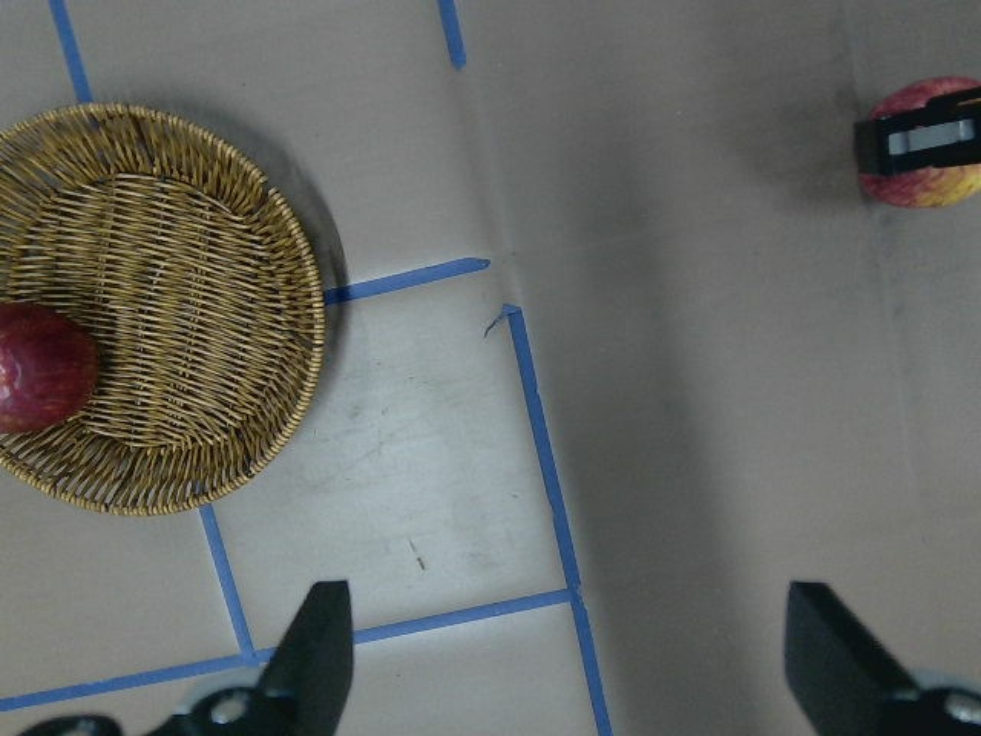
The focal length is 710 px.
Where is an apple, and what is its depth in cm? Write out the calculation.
Position in the image: (49, 356)
Edges: (49, 308), (49, 425)
Span in pixels = 425 - 308 = 117 px
Actual span ~ 7.0 cm
Depth = focal length * actual span / span in pixels = 710 * 7.0 / 117 = 42.5 cm
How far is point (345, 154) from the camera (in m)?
0.45
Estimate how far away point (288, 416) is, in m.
0.44
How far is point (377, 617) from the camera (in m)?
0.49
